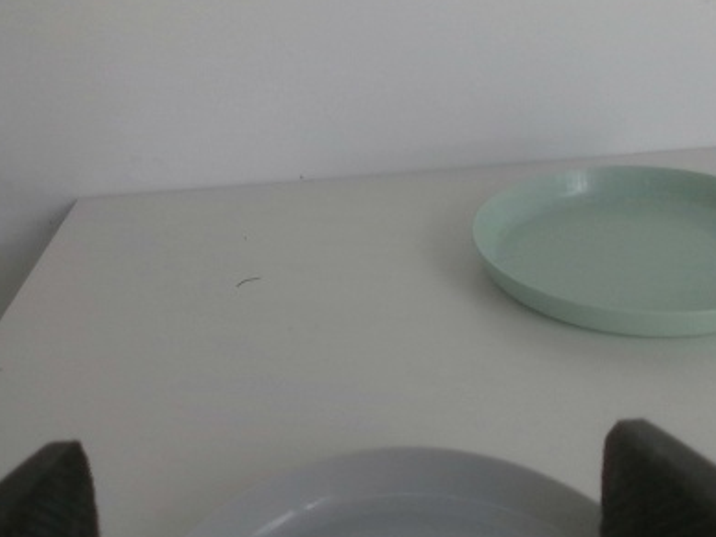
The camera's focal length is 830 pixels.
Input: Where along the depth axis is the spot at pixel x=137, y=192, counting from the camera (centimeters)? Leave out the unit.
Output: 66.8
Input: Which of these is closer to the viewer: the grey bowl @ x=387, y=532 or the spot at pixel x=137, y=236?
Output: grey bowl @ x=387, y=532
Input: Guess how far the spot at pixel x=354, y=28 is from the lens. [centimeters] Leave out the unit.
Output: 60.6
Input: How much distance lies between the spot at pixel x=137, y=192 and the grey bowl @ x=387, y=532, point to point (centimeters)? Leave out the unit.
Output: 42.1
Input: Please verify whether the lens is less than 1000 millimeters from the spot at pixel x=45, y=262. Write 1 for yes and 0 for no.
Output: 1
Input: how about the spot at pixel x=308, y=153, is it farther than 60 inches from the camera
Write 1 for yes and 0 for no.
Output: 0
